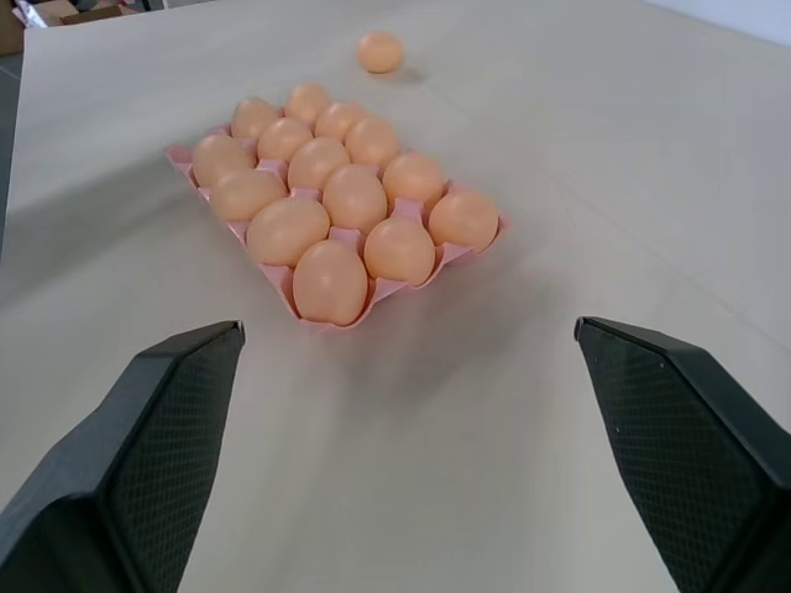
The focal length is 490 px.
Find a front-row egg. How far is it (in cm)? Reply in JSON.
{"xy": [399, 252], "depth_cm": 26.4}
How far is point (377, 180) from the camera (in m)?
0.305
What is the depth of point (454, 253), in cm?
27.4
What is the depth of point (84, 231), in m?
0.348
